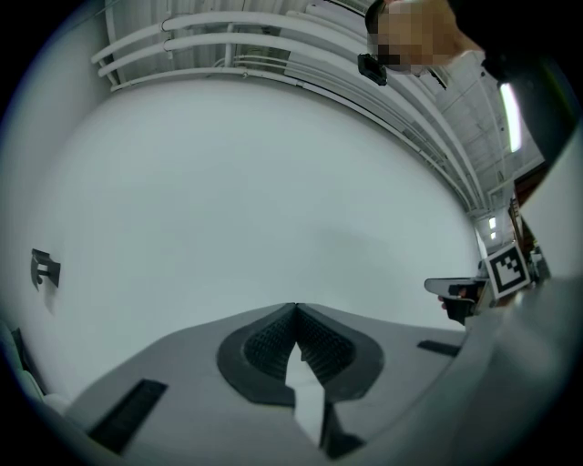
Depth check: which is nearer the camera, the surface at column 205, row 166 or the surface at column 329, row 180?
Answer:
the surface at column 205, row 166
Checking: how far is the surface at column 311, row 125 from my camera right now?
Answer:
approximately 0.583 metres
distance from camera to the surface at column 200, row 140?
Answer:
approximately 0.403 metres
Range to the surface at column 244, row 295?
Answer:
approximately 0.305 metres
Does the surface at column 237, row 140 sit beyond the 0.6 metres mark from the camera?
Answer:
no
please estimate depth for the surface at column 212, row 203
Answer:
approximately 0.350 metres
